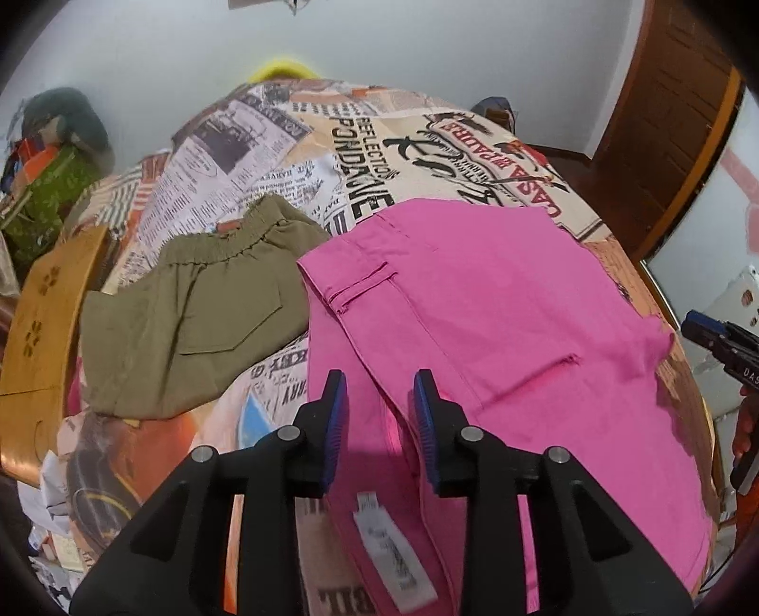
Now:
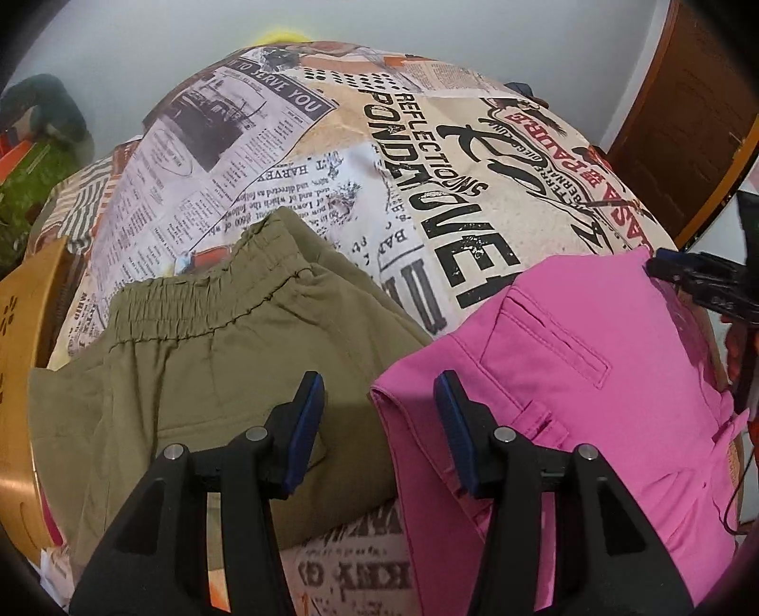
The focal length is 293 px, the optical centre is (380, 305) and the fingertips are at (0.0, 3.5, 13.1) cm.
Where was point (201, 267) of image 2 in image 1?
[223, 231]
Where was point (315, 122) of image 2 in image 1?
[297, 142]
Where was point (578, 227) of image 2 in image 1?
[466, 192]
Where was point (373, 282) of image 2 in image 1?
[319, 226]
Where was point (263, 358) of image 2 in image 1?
[256, 267]
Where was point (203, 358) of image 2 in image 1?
[221, 273]
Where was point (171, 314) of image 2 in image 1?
[203, 251]
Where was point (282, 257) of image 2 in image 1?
[271, 215]
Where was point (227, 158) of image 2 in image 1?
[240, 166]
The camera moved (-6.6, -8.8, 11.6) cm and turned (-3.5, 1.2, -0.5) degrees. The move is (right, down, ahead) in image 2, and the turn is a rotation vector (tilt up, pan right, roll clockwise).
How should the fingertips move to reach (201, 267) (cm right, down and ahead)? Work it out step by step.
Match in image 1: (223, 231)
Lens distortion: too large to triangulate
Depth ≈ 20.5 cm
Right of the camera ≈ -14.6 cm
Down from the camera ≈ -3.1 cm
Offset = (right, down, depth) − fingertips = (-14.6, -3.1, 20.5) − (0.0, 3.5, 13.1) = (-14.6, -6.6, 7.4) cm
Between the fingers? no
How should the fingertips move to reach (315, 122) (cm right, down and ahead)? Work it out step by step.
Match in image 1: (297, 142)
Lens distortion: too large to triangulate
Depth ≈ 24.1 cm
Right of the camera ≈ -6.4 cm
Down from the camera ≈ -18.0 cm
Offset = (right, down, depth) − fingertips = (-6.4, -18.0, 24.1) − (0.0, 3.5, 13.1) = (-6.4, -21.5, 11.0) cm
Between the fingers? no
